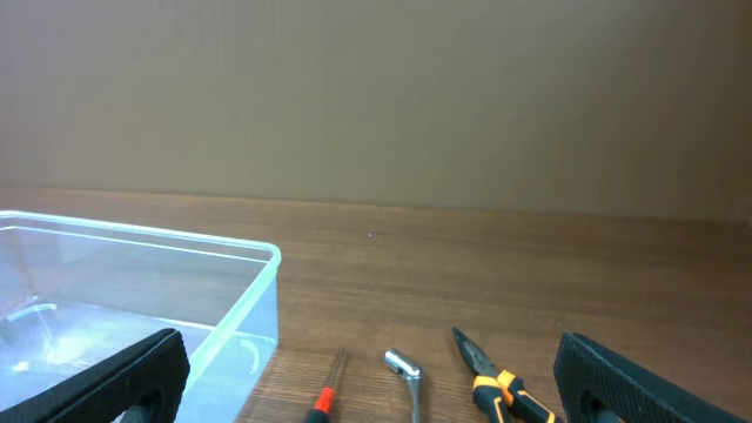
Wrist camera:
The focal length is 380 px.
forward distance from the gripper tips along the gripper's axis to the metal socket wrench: 17 centimetres
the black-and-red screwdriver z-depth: 28 centimetres
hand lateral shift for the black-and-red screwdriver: Left: 4 centimetres
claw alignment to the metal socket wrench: Right: 2 centimetres, down: 18 centimetres
